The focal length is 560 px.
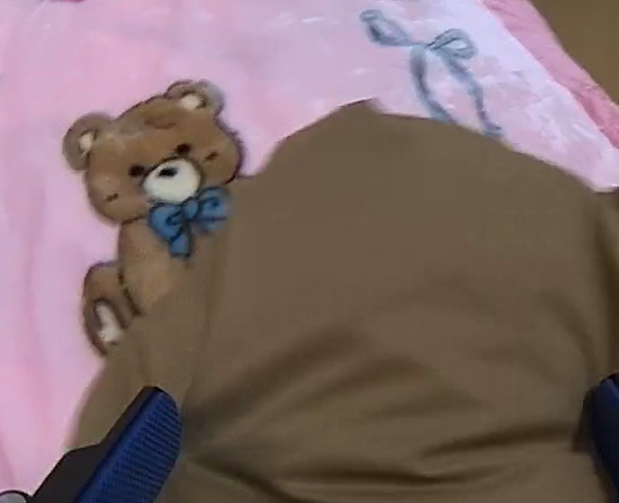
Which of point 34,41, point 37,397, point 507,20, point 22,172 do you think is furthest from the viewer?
point 507,20

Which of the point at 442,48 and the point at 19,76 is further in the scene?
the point at 442,48

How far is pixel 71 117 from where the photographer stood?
15.40 inches

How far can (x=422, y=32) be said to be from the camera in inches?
20.70

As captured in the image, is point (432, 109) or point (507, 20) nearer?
point (432, 109)

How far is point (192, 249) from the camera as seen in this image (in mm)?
341

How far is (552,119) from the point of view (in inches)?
19.16

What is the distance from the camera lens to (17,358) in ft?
0.939

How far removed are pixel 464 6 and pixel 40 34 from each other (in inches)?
17.99

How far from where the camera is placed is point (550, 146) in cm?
46.2

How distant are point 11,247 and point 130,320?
0.101 m

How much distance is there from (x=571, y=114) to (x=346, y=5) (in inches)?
10.08

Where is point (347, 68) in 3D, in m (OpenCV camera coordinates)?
(0.030, -0.159, 0.465)

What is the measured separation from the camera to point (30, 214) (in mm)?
340

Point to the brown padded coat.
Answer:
(486, 360)

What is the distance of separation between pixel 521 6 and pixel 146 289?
0.578 metres

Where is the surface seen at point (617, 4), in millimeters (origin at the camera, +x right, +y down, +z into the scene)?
(1179, -985, 1774)

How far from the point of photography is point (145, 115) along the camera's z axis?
1.311 feet
